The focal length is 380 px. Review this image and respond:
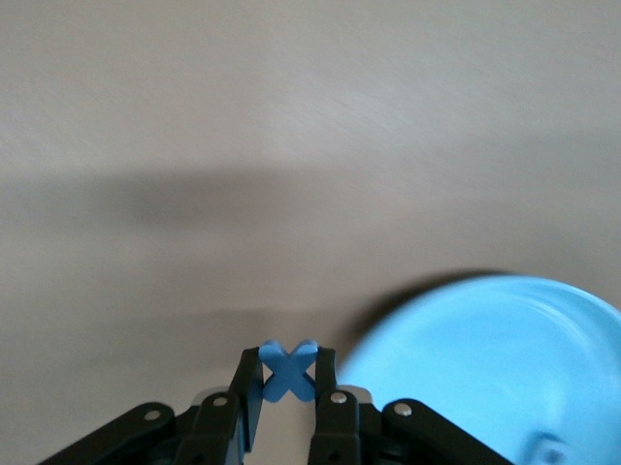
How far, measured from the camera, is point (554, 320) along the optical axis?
0.218 meters

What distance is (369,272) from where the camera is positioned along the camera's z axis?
21.3cm

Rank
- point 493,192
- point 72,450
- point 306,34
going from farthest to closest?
point 493,192 → point 306,34 → point 72,450

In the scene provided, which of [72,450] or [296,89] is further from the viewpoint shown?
[296,89]

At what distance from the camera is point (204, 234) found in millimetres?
203

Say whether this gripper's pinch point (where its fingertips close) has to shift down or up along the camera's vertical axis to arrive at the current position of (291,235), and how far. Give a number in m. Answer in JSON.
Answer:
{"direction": "up", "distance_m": 0.059}

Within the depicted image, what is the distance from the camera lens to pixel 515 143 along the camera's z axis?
20.4 centimetres

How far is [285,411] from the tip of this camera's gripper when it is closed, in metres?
0.080

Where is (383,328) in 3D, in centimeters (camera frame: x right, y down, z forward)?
(3.7, 5.0, 19.6)

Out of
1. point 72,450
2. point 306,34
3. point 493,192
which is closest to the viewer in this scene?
point 72,450

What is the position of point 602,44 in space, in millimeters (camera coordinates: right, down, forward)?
(152, -100, 196)

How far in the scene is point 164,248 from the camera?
20.3cm

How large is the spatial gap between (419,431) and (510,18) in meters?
0.201

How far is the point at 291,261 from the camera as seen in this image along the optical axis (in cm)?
20.9

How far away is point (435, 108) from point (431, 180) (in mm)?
38

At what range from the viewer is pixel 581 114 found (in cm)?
20.3

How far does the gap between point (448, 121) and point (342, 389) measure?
0.490ft

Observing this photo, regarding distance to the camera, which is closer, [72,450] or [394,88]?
[72,450]

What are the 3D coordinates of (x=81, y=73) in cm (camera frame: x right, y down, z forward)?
(-11.4, -7.9, 18.3)

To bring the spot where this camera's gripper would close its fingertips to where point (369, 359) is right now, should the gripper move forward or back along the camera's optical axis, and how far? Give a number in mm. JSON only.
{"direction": "forward", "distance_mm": 47}

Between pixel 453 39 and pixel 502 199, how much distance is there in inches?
3.52

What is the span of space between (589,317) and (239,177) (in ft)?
0.683

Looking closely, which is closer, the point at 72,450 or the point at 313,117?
the point at 72,450

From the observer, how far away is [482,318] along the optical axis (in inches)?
8.57

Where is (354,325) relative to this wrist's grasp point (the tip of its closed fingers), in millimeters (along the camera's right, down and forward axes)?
(35, -7, 55)

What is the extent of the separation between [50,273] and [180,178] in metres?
0.089

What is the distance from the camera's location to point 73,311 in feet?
0.677
